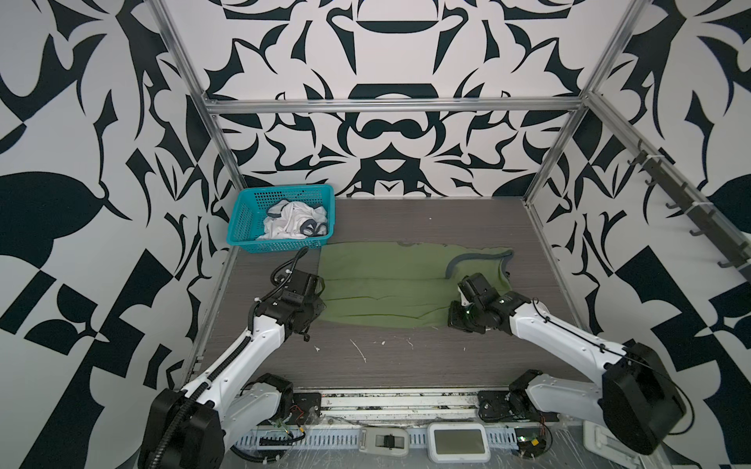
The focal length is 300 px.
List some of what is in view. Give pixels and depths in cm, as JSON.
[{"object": "green tank top", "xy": [377, 284], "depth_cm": 96.2}, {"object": "white grey tank top", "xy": [284, 219], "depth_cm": 103.5}, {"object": "teal plastic basket", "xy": [272, 219], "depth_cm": 107.7}]
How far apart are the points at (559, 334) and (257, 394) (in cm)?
58.2
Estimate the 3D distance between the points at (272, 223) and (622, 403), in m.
0.99
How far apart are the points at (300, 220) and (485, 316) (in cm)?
61.6
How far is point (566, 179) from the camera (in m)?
1.05
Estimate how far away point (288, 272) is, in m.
0.67
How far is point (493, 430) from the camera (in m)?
0.72
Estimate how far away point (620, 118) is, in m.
0.81
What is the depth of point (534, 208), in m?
1.27
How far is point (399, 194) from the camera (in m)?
1.27
